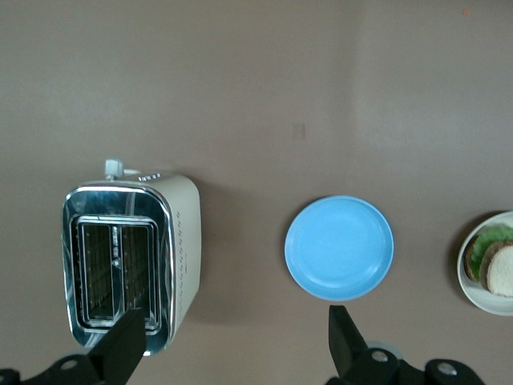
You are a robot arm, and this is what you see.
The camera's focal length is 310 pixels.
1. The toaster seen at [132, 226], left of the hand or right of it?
Left, I think.
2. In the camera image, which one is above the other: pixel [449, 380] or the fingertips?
In the camera image, the fingertips are above pixel [449, 380].
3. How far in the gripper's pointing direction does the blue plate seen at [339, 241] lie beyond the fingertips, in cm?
Close to 41.4cm.
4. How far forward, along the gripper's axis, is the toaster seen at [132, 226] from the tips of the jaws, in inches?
Roughly 9.6in.
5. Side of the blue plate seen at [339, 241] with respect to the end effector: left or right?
Right!
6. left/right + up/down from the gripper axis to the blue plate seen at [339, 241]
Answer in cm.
The gripper should go 16.0cm to the right and 5.9cm down.
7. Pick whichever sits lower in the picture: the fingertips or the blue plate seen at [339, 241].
The fingertips are lower in the picture.
